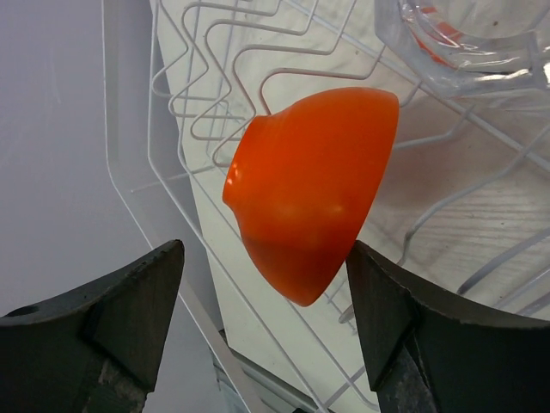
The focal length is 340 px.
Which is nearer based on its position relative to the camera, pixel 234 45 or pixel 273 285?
pixel 273 285

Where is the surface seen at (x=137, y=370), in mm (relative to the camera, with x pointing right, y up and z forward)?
(-44, -49, 102)

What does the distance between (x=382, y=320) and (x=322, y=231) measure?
0.036m

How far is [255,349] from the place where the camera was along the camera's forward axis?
431 mm

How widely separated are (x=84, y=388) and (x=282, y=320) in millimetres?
305

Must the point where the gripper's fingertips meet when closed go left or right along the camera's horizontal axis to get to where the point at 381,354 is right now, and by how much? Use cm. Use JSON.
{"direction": "right", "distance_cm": 4.1}

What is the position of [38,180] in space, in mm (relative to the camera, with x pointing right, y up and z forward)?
(-271, 32, 371)

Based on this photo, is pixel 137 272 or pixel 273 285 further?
pixel 273 285

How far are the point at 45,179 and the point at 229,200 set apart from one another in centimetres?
32.6

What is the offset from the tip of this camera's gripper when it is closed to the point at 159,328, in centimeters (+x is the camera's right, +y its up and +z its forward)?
(-3.6, -1.9, -2.7)

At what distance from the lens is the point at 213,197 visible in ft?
1.347

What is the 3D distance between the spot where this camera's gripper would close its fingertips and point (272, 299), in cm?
23.2

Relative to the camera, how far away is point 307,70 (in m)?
0.243

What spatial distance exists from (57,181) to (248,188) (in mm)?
343

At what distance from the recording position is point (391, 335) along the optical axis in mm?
98

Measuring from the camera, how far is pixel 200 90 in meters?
0.370

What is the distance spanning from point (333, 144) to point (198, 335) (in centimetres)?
47.1

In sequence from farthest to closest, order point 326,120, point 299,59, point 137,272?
point 299,59 > point 326,120 > point 137,272

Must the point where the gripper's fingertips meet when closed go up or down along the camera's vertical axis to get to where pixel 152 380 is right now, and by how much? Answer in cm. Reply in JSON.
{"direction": "down", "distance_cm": 3.5}

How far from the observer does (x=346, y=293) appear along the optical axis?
0.280 metres

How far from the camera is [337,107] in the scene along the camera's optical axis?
0.436ft

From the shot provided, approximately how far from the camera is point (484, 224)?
0.608 ft

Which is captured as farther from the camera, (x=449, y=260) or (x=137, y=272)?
(x=449, y=260)

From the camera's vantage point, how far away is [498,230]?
0.181 m

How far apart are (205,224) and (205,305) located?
149mm

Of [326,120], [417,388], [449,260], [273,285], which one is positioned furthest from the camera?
[449,260]

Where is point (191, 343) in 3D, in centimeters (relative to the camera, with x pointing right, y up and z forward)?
(-13.5, -20.3, 50.5)
